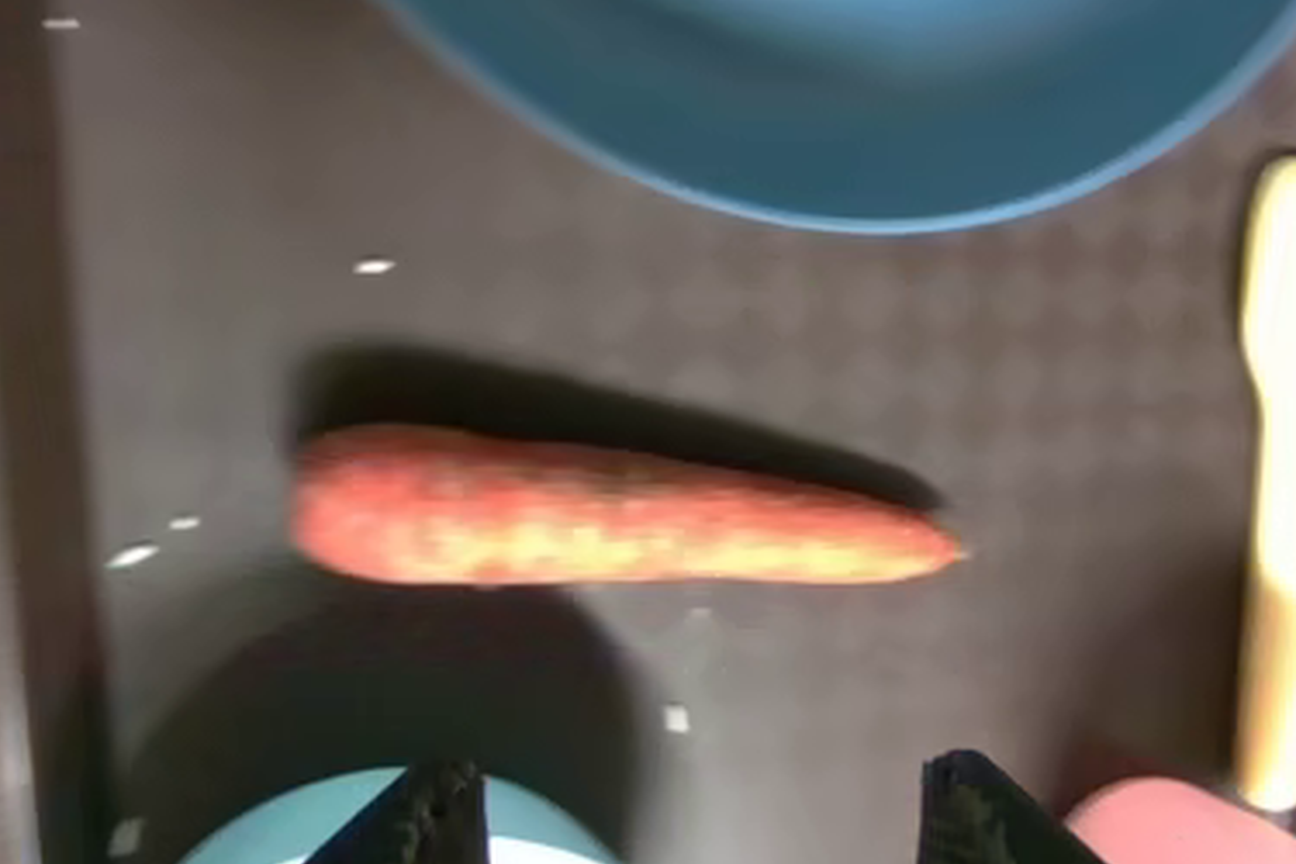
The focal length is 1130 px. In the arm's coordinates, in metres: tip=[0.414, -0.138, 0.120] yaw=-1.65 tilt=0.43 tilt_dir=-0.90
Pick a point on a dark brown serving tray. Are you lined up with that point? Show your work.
Dark brown serving tray: at (219, 139)
Spot straight below the gripper: (498, 524)
Error right in the image ~ -0.042 m
Error up in the image ~ 0.063 m
Image right, in the arm's axes = (cos(yaw), sin(yaw)) = (cos(-1.65), sin(-1.65)) = (-0.079, -0.997)
Image up, in the arm's axes = (-sin(yaw), cos(yaw)) = (0.997, -0.079)
Move = error right * image right + error up * image up = -0.042 * (-0.079, -0.997) + 0.063 * (0.997, -0.079) = (0.066, 0.037) m
New position = tip + move = (0.414, -0.138) + (0.066, 0.037) = (0.480, -0.101) m
Length of the move = sqrt(0.066**2 + 0.037**2) = 0.076 m
Lined up (within 0.02 m)? 0.076 >= 0.02, so no
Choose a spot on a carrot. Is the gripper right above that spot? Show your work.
Carrot: at (426, 502)
Spot straight below the gripper: (498, 524)
Error right in the image ~ -0.011 m
Error up in the image ~ 0.004 m
Image right, in the arm's axes = (cos(yaw), sin(yaw)) = (cos(-1.65), sin(-1.65)) = (-0.079, -0.997)
Image up, in the arm's axes = (-sin(yaw), cos(yaw)) = (0.997, -0.079)
Move = error right * image right + error up * image up = -0.011 * (-0.079, -0.997) + 0.004 * (0.997, -0.079) = (0.005, 0.011) m
New position = tip + move = (0.414, -0.138) + (0.005, 0.011) = (0.419, -0.127) m
Length of the move = sqrt(0.005**2 + 0.011**2) = 0.012 m
Lined up (within 0.02 m)? 0.012 < 0.02, so yes
